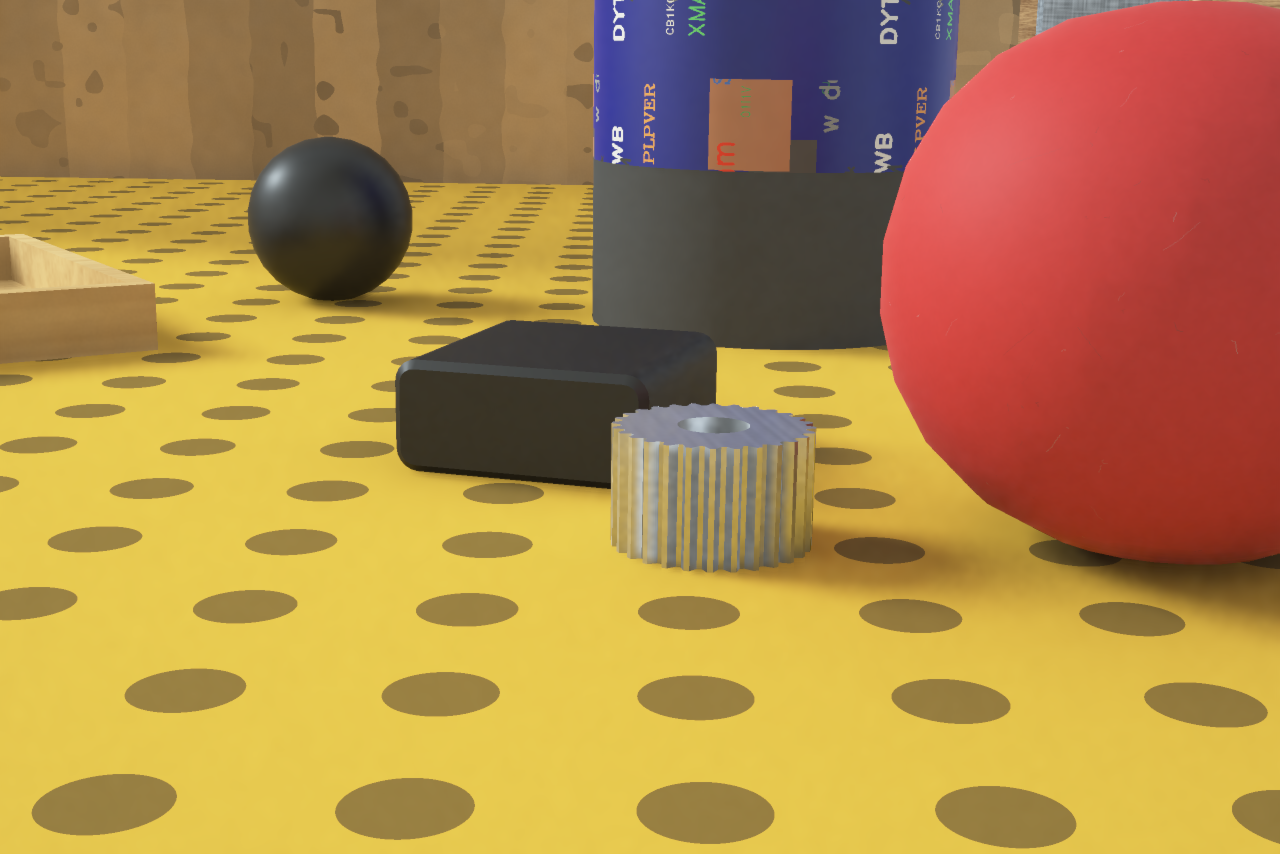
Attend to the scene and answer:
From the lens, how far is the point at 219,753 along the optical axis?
159mm

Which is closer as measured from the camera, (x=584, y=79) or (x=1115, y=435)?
(x=1115, y=435)

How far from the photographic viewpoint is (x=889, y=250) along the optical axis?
8.66 inches

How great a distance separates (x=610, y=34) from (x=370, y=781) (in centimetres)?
26.4

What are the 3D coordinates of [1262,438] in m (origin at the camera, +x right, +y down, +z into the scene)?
(0.071, 0.001, 0.189)

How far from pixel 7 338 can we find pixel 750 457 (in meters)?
0.200

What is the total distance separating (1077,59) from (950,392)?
0.043 m

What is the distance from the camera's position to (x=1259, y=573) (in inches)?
8.61

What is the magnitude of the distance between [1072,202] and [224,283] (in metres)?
0.325

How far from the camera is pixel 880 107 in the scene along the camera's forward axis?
14.56 inches

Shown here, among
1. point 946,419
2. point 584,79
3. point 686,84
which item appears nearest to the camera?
point 946,419

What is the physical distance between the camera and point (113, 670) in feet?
0.588

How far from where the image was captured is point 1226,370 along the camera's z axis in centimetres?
18.6

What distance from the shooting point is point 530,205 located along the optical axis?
713mm

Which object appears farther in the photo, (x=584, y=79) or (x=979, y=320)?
(x=584, y=79)

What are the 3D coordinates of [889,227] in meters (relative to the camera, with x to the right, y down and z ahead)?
(0.034, -0.027, 0.222)

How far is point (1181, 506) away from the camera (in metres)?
0.197
